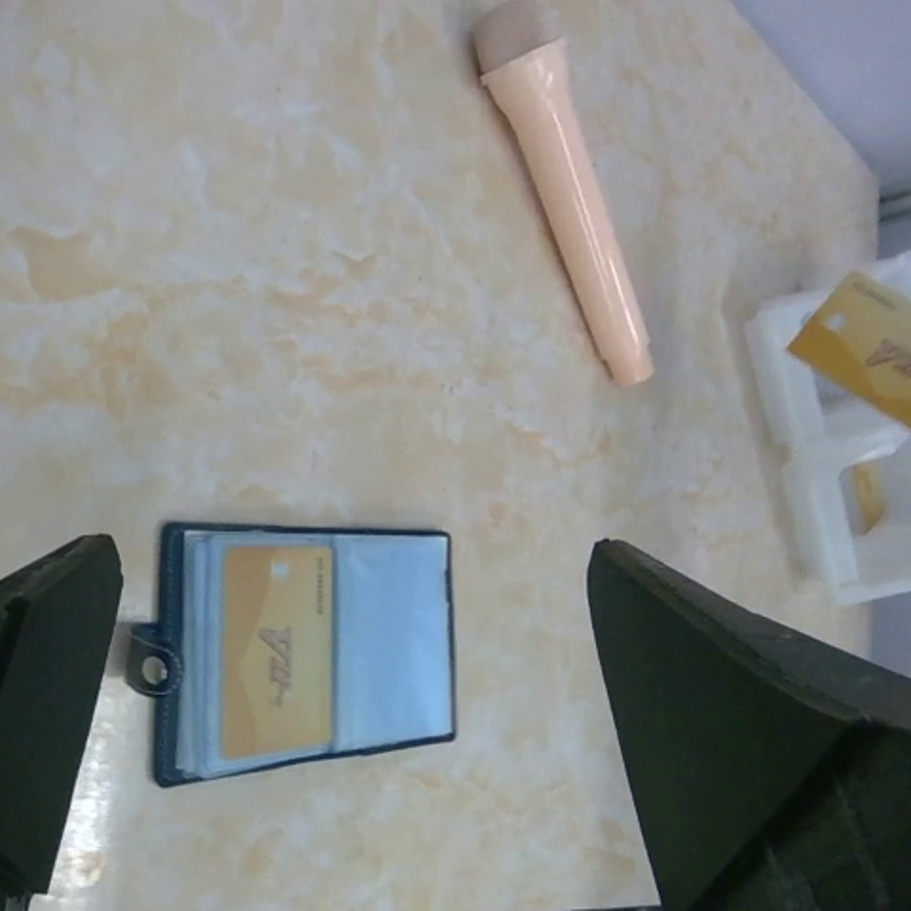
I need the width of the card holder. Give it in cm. The card holder measures 9.9 cm across.
